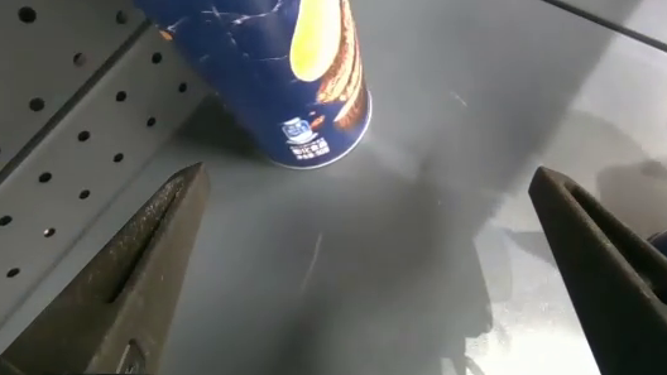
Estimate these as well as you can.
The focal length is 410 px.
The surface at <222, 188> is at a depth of 8.4 in.
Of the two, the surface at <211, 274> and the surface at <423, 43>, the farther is the surface at <423, 43>.
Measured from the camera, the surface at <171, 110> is 8.7 in away.
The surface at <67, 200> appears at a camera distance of 7.9 in.
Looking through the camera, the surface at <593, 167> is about 7.6 in away.
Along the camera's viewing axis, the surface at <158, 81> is 8.1 in out.
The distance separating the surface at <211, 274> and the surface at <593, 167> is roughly 7.4 in.
